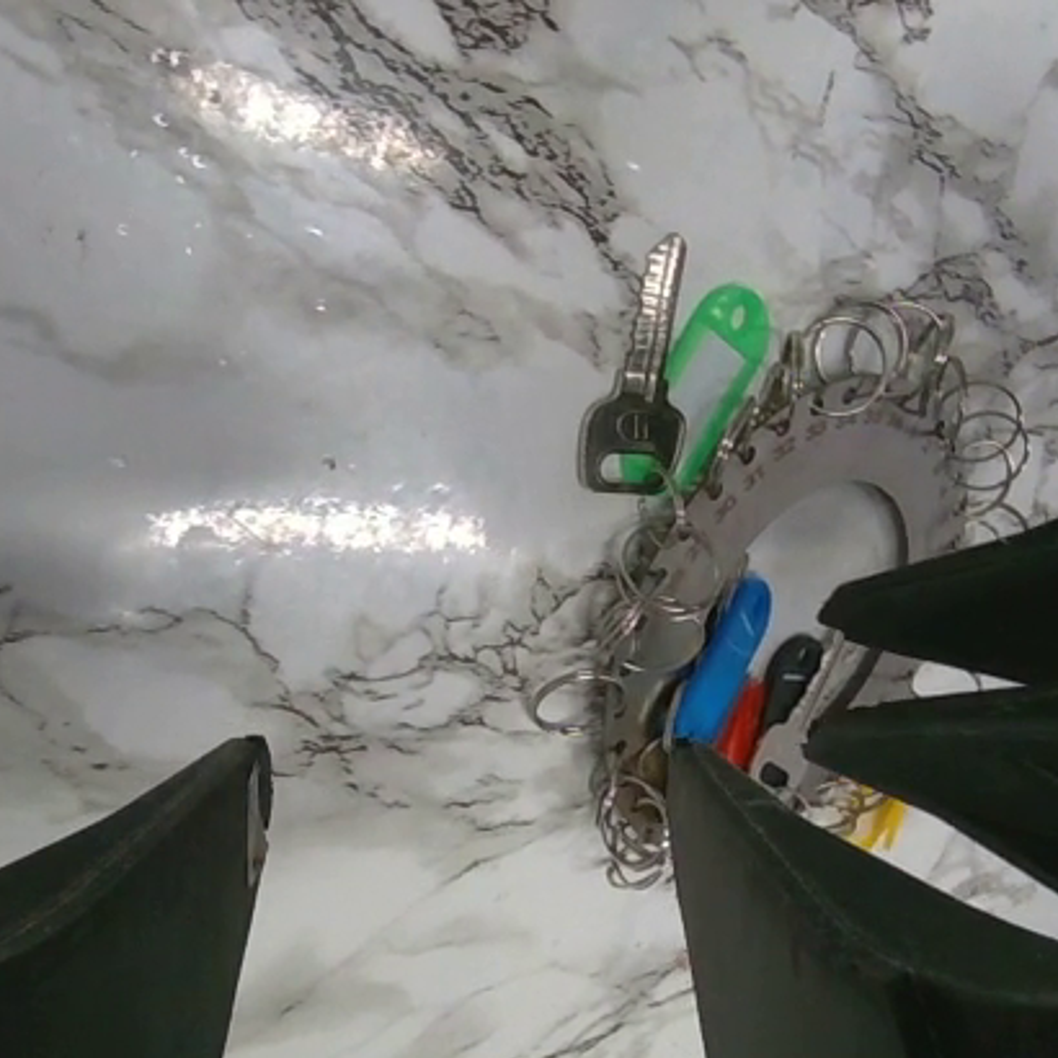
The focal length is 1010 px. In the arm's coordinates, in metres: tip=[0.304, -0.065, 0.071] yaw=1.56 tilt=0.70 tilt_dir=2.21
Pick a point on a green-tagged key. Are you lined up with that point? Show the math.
Green-tagged key: at (734, 310)
Where the gripper would land if lowered vertically: (304, 617)
Gap right in the image: about 0.102 m
Gap up in the image: about 0.047 m
Image right, in the arm's axes = (cos(yaw), sin(yaw)) = (cos(1.56), sin(1.56)) = (0.011, 1.000)
Image up, in the arm's axes = (-sin(yaw), cos(yaw)) = (-1.000, 0.011)
Move = gap right * image right + gap up * image up = 0.102 * (0.011, 1.000) + 0.047 * (-1.000, 0.011) = (-0.046, 0.103) m
New position = tip + move = (0.304, -0.065) + (-0.046, 0.103) = (0.258, 0.038) m
Length of the move = sqrt((-0.046)^2 + 0.103^2) = 0.113 m
Lined up (within 0.02 m)? 0.113 >= 0.02, so no
